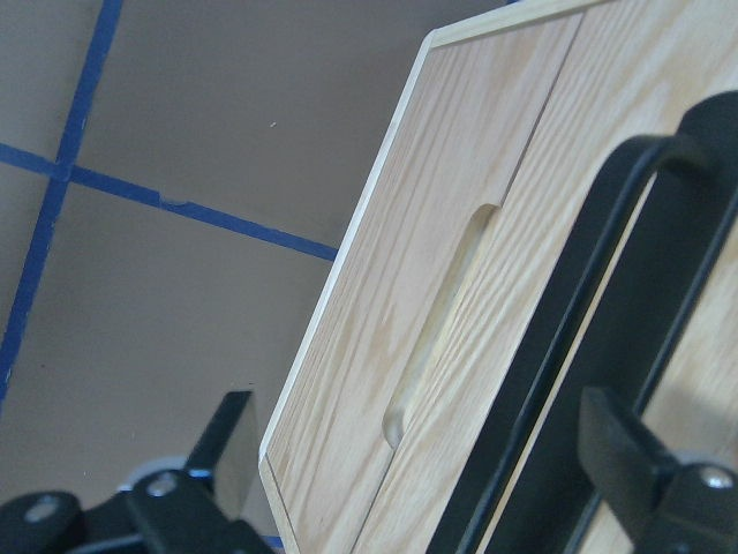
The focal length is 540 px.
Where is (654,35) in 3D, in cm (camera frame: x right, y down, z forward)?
(9.8, -8.6, 19.2)

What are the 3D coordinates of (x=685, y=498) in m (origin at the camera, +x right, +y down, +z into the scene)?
(0.055, 0.040, 0.096)

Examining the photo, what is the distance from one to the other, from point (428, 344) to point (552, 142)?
0.346 feet

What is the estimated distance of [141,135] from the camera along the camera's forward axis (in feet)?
1.064

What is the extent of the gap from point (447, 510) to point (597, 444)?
2.08 inches

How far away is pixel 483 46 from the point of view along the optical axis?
29.8 cm

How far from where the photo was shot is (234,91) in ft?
1.108

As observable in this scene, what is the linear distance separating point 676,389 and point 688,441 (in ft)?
0.045

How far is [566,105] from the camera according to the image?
22.2 centimetres

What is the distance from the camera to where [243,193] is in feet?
1.167

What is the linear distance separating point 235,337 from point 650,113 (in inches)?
11.52

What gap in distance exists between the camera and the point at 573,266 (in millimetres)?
148

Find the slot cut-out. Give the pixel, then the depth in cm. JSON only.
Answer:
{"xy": [438, 335], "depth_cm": 25.0}

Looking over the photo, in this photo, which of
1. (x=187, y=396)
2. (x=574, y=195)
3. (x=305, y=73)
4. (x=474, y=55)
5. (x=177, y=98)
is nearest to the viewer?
(x=574, y=195)

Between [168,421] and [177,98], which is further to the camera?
[168,421]

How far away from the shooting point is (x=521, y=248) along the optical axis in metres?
0.219

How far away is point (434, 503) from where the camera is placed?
220mm

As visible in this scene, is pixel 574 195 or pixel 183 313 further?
pixel 183 313
